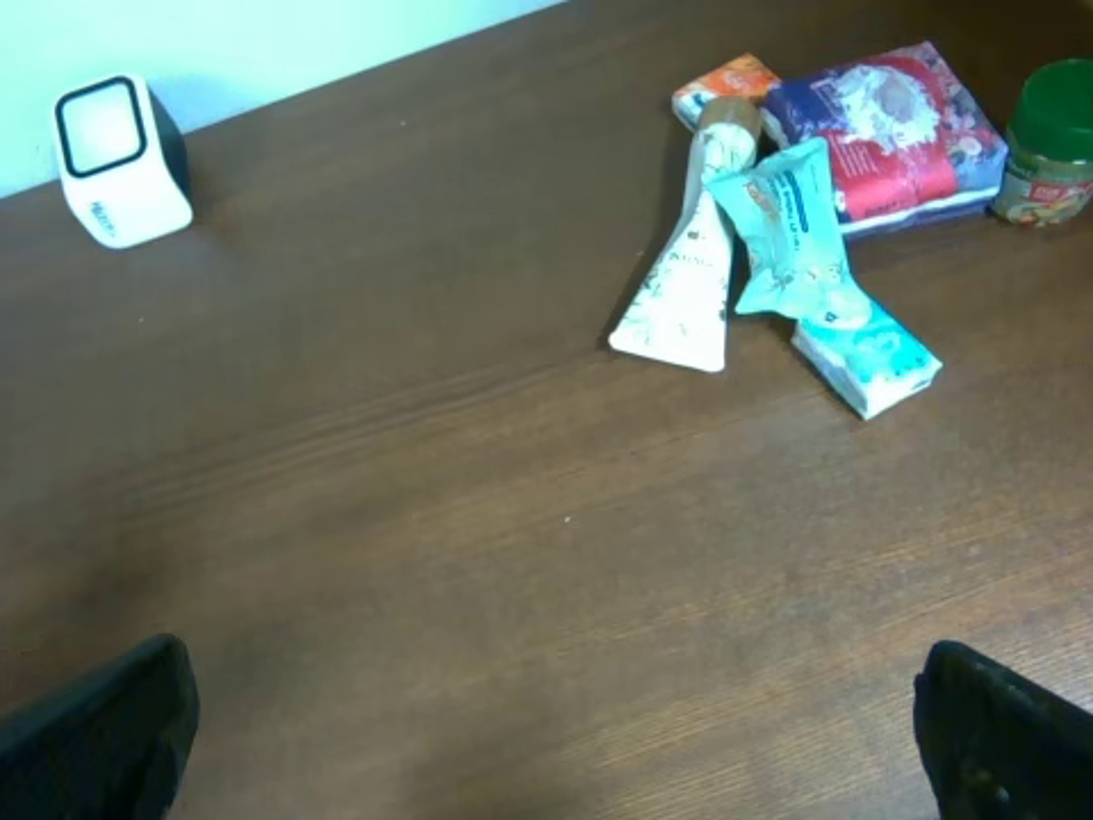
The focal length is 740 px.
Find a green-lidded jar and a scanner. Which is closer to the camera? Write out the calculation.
Green-lidded jar: at (1059, 140), depth ≈ 44.7 cm
Scanner: at (121, 167), depth ≈ 62.0 cm
Depths: 44.7 < 62.0
Closer to the camera: green-lidded jar
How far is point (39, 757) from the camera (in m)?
0.067
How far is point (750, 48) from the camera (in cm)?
65.2
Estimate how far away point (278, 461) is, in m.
0.523
